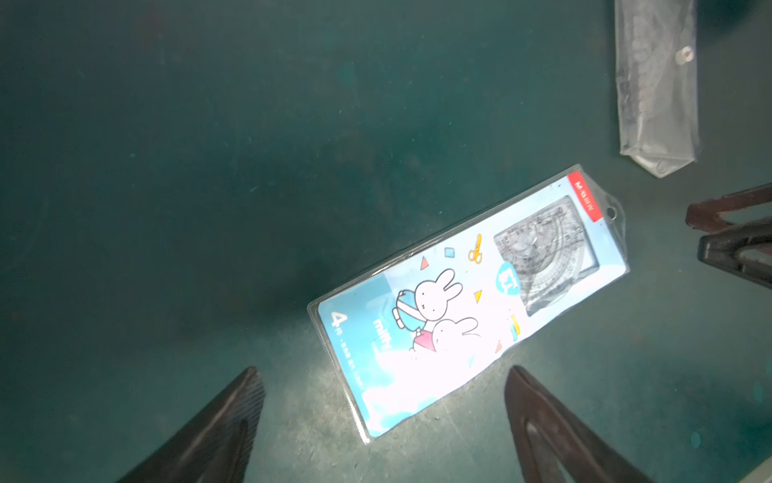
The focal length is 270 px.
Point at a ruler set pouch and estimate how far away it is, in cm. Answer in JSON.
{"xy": [430, 316], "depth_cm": 17.2}
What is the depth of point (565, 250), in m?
0.200
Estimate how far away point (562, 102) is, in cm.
20.6
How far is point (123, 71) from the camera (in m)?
0.142
